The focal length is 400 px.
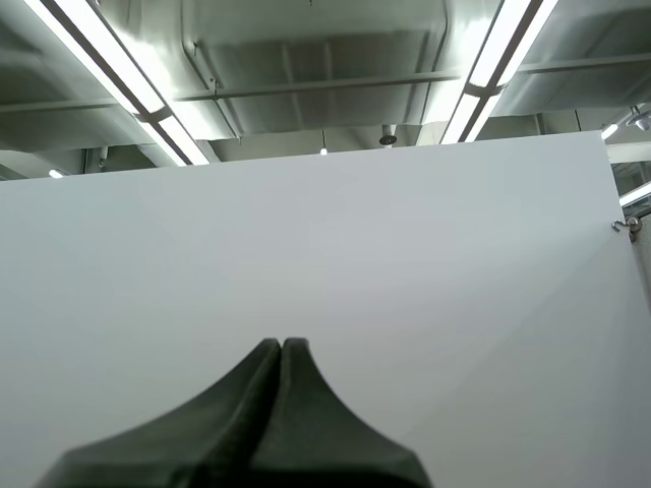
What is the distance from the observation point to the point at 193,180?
2.055 ft

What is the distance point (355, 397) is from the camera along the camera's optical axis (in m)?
0.531

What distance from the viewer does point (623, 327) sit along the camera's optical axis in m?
0.531

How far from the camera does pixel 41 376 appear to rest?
568 millimetres

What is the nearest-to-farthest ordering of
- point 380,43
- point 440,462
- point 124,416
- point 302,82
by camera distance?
point 440,462, point 124,416, point 380,43, point 302,82

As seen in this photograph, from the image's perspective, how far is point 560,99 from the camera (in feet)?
8.554

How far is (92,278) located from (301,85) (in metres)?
1.999

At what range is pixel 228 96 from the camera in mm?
2339

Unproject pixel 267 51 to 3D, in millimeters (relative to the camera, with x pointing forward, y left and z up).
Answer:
(2062, 321, 1036)

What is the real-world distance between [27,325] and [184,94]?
206.0cm

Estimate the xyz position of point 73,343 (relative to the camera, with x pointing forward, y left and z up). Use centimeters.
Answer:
(57.6, 37.5, -14.1)

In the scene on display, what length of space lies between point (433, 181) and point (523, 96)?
2.423m

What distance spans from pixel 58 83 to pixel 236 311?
2386 mm

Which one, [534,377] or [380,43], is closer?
[534,377]

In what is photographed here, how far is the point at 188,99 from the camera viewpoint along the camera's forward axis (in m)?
2.353

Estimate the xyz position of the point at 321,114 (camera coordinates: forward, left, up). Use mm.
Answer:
(2643, 41, 898)

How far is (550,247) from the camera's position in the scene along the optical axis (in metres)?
0.565

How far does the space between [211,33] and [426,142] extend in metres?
2.390

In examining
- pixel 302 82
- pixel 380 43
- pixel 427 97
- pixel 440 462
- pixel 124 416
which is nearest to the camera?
pixel 440 462

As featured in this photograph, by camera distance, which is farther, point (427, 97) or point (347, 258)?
point (427, 97)

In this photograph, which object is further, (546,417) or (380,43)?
(380,43)

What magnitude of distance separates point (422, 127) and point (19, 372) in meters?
3.691

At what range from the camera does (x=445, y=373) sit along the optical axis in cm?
53.0
